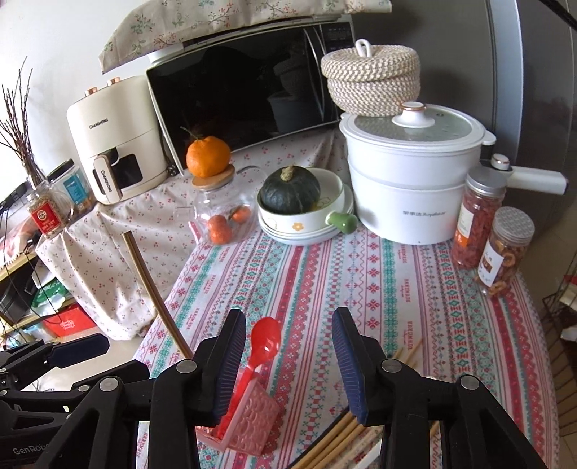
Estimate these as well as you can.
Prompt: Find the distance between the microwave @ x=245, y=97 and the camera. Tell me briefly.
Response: The distance between the lens and the microwave @ x=245, y=97 is 0.501 m.

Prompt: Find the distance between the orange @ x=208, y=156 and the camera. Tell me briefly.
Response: The distance between the lens and the orange @ x=208, y=156 is 0.430 m.

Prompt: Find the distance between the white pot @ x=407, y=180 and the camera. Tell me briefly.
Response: The distance between the lens and the white pot @ x=407, y=180 is 0.325 m.

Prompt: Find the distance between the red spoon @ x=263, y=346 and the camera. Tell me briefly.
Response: The distance between the lens and the red spoon @ x=263, y=346 is 0.190 m.

